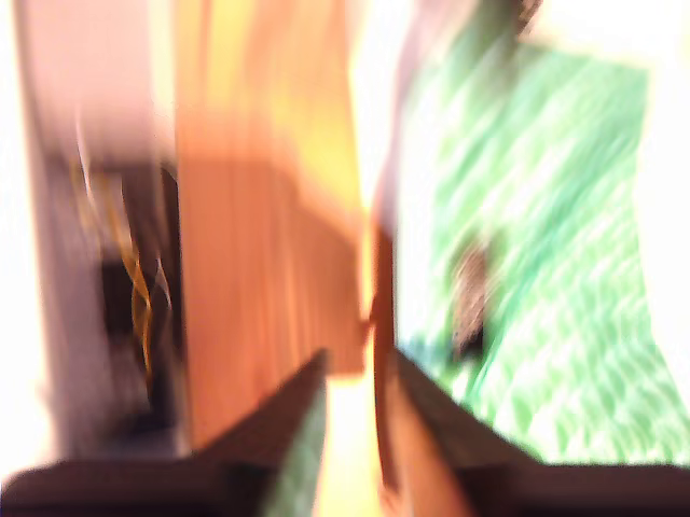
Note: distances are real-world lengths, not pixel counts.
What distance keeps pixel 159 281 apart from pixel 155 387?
5.3cm

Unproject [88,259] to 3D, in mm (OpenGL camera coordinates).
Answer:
(-130, 1, -241)

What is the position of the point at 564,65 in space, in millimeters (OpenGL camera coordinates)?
(126, 117, -292)

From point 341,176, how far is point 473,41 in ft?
0.36

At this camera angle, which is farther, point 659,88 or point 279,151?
point 659,88

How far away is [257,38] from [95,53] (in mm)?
81

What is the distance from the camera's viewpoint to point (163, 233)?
0.25 m

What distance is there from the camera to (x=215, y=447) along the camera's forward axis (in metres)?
0.08

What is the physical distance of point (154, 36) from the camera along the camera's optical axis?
0.822 ft

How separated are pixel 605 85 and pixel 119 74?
0.28 m

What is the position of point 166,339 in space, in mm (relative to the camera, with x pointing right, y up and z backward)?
(-93, -40, -246)

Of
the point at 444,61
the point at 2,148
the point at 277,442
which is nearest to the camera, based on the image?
the point at 277,442

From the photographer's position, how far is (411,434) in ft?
0.32

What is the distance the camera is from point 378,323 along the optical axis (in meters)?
0.27

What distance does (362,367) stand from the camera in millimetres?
262

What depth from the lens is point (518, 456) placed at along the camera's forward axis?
8.0cm

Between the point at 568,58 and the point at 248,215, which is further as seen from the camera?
the point at 568,58

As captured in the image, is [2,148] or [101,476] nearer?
[101,476]

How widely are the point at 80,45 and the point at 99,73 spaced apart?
0.02 meters

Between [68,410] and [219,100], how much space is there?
17.0 cm

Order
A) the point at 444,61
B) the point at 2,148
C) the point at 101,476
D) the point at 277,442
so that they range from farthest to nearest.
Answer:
the point at 444,61, the point at 2,148, the point at 277,442, the point at 101,476

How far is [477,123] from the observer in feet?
0.92

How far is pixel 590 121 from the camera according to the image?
0.29 metres
